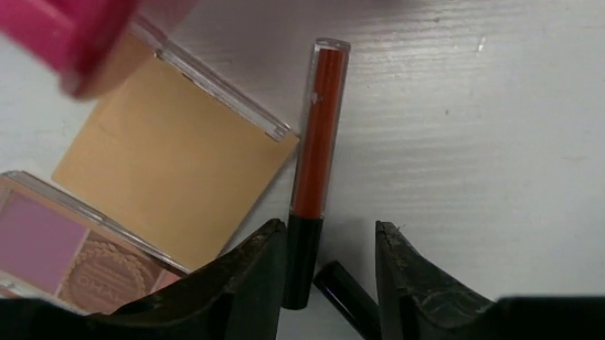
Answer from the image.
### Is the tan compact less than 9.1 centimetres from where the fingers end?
Yes

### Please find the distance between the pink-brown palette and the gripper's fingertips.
The pink-brown palette sits 10.7 centimetres from the gripper's fingertips.

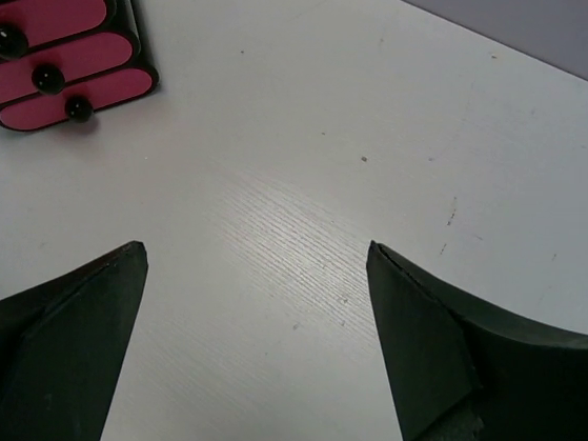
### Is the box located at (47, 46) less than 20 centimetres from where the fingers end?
No

